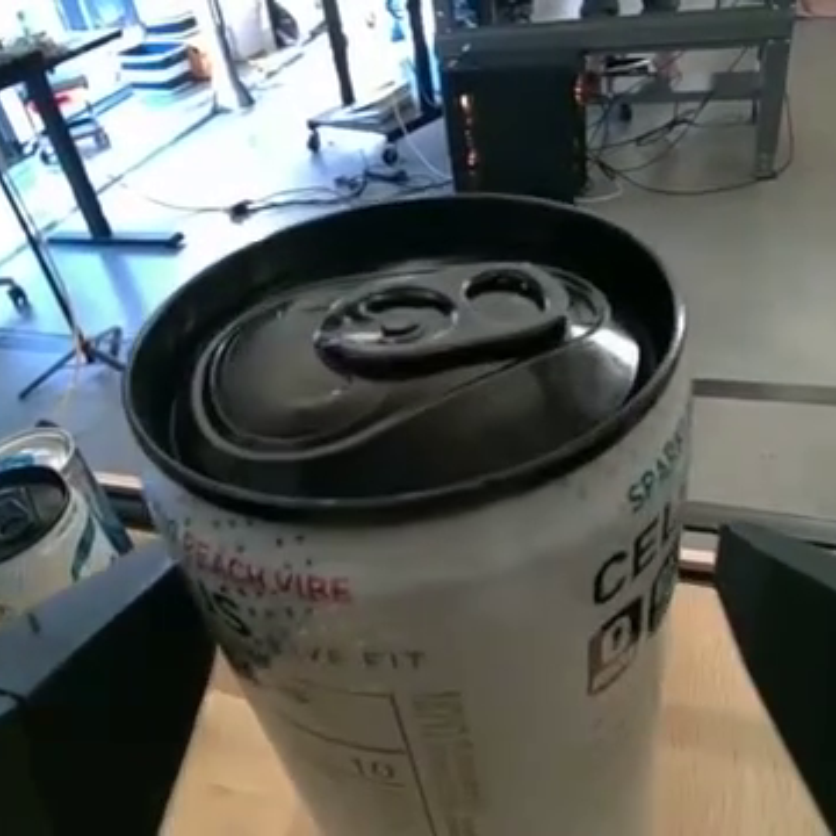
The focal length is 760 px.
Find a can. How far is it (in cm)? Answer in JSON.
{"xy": [430, 535], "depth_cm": 5.8}
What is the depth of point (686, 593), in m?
0.23
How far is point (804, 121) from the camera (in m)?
3.10
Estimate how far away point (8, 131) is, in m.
3.29
